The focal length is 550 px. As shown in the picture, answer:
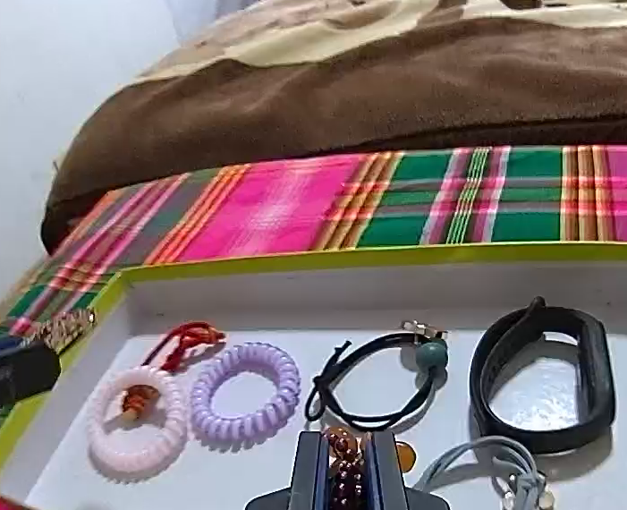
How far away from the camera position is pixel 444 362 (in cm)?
21.5

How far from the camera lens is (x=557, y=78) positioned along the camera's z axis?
61.2 centimetres

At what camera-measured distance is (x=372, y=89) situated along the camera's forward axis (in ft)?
2.358

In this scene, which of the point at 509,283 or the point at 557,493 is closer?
the point at 557,493

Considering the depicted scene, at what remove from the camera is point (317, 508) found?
88mm

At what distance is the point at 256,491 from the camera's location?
0.199m

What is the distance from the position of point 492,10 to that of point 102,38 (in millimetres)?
1433

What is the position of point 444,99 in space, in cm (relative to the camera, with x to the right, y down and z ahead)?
(16.1, -19.8, 66.2)

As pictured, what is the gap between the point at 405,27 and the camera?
0.850 meters

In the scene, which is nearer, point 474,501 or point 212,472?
point 474,501

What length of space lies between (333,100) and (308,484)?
26.97 inches

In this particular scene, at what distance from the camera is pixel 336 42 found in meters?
0.854

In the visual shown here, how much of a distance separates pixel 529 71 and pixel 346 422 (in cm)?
58.5

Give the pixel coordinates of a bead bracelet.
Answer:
[350, 499]

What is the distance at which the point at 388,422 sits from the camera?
0.203 meters

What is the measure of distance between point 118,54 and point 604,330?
1987 mm

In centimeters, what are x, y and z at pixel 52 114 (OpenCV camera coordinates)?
(-83.3, -46.2, 158.6)

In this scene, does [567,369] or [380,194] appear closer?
[567,369]
